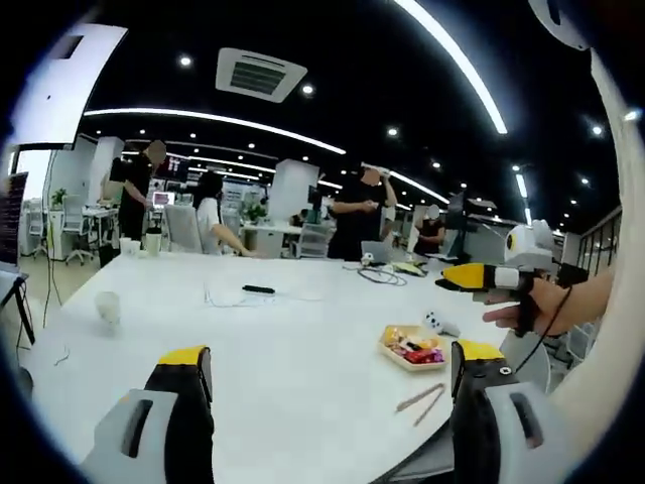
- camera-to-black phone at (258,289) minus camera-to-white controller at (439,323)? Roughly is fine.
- 12 centimetres.
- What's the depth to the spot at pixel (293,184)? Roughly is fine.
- 590 centimetres.
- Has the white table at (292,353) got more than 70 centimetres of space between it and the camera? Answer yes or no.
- No.
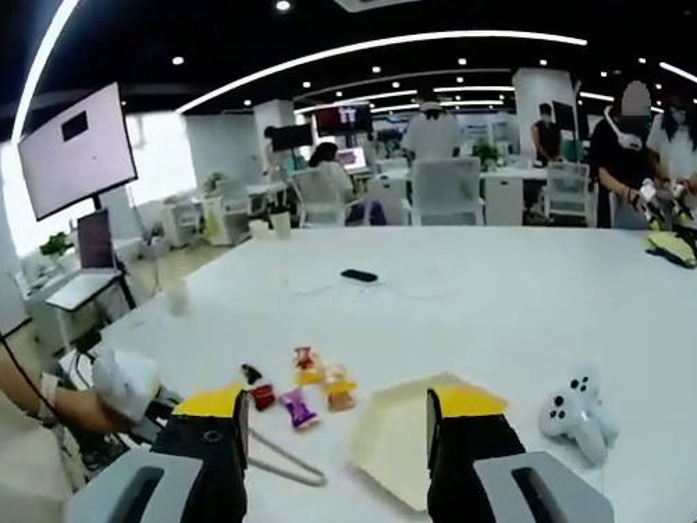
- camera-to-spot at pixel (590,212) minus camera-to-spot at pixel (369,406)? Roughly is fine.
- 176 centimetres.
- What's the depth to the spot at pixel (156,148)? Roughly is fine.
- 424 centimetres.
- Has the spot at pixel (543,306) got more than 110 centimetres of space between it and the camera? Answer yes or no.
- No.
